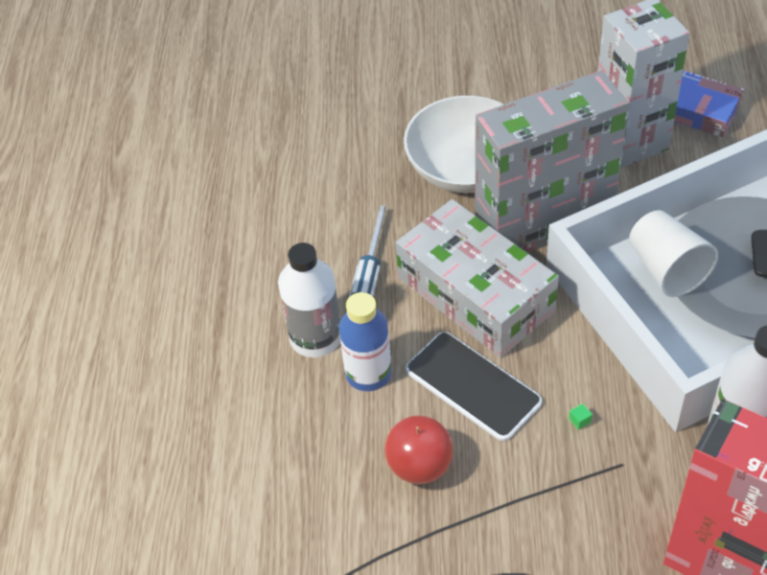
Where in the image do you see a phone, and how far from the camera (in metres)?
(474, 385), 1.366 metres

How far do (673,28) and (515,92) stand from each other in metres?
0.277

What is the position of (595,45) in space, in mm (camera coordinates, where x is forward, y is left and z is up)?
(1706, -290, 330)

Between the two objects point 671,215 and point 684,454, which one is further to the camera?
point 671,215

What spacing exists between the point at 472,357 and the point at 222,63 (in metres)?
0.604

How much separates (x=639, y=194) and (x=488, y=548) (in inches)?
17.81

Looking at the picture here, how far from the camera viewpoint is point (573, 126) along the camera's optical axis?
1348 millimetres

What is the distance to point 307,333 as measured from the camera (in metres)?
1.375

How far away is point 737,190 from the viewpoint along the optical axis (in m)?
1.527

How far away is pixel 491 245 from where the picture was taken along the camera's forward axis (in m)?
1.411

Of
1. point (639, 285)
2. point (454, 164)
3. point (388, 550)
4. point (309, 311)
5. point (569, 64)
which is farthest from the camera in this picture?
point (569, 64)

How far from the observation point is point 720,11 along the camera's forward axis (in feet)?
5.695

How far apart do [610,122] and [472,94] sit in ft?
1.074

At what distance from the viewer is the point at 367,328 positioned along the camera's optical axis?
1303 millimetres

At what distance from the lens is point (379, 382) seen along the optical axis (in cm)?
137.1

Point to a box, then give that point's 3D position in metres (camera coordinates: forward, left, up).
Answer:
(707, 103), at (1.586, -0.410, 0.233)

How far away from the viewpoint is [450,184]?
59.00 inches

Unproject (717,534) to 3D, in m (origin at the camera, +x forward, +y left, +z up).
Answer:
(1.138, -0.304, -0.225)

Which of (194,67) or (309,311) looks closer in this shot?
(309,311)
